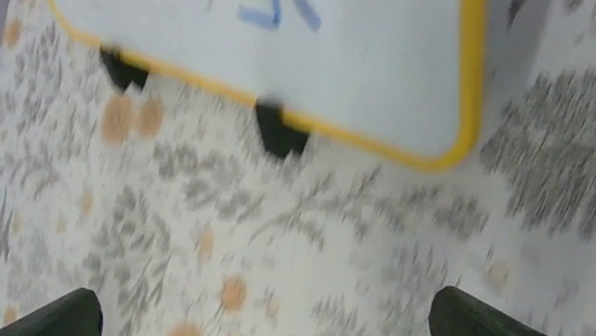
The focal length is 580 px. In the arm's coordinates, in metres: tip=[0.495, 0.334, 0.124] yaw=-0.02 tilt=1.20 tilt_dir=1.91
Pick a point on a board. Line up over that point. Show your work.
Board: at (302, 6)
Spot straight below the gripper: (458, 313)
Error right in the image ≈ -0.022 m
Error up in the image ≈ 0.114 m
Image right, in the arm's axes = (cos(yaw), sin(yaw)) = (cos(-0.02), sin(-0.02)) = (1.000, -0.020)
Image up, in the arm's axes = (-sin(yaw), cos(yaw)) = (0.020, 1.000)
Move = error right × image right + error up × image up = -0.022 × (1.000, -0.020) + 0.114 × (0.020, 1.000) = (-0.020, 0.114) m
Goal = tip + move = (0.495, 0.334) + (-0.020, 0.114) = (0.475, 0.448) m
Length of the move = √((-0.020)² + 0.114²) = 0.116 m
Lined up before moving (within 0.02 m)? 0.116 ≥ 0.02, so no
